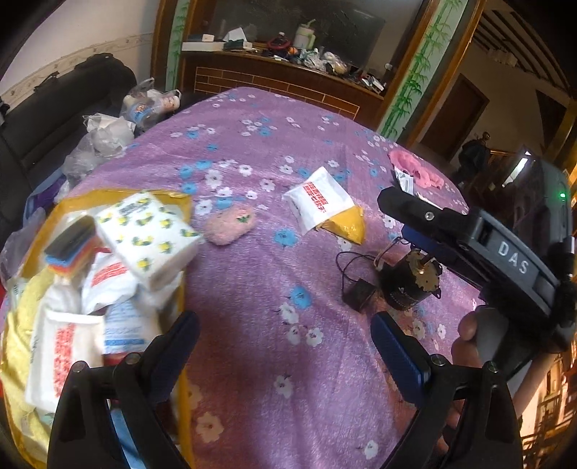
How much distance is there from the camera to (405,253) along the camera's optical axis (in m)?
0.306

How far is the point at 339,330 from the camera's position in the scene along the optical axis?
0.211 m

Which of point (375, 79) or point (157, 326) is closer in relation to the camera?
point (157, 326)

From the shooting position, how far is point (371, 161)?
1.579ft

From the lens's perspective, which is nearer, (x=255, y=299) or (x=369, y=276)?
(x=255, y=299)

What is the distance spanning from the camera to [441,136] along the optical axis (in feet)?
9.761

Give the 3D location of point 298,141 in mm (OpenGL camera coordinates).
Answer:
(29, 228, -430)

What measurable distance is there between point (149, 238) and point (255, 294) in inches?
4.59

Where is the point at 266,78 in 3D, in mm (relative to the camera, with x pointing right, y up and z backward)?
(-101, 918, -930)

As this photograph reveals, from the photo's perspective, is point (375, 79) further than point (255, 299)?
Yes

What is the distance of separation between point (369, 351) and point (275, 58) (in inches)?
50.97

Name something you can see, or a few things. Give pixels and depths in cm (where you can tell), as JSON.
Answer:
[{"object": "purple flowered tablecloth", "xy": [252, 144], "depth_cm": 37.8}, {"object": "yellow towel", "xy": [16, 346]}, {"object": "yellow packet", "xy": [346, 225], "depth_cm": 28.3}, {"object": "pale sachet", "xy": [123, 327], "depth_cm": 11.0}, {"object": "black block", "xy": [359, 298], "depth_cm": 22.8}]

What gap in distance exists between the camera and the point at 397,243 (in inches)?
12.51

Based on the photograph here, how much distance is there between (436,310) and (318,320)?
0.197 metres

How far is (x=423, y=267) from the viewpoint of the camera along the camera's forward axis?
221 mm

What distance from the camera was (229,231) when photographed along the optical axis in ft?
0.702

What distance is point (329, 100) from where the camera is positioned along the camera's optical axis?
0.988m

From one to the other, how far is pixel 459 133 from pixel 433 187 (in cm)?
417.7
